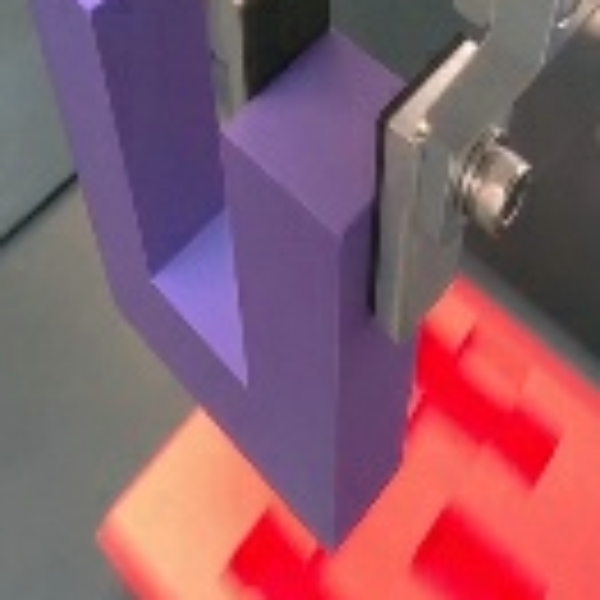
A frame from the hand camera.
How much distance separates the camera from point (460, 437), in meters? The camera is 0.410m from point (460, 437).
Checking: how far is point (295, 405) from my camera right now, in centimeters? Roughly 15.9cm from the viewpoint.
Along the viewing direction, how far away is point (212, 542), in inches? It's about 14.6in away.
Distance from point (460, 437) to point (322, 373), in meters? I'd say 0.286m.
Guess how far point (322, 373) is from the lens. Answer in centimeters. Roughly 14.2cm.
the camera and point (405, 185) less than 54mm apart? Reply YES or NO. NO
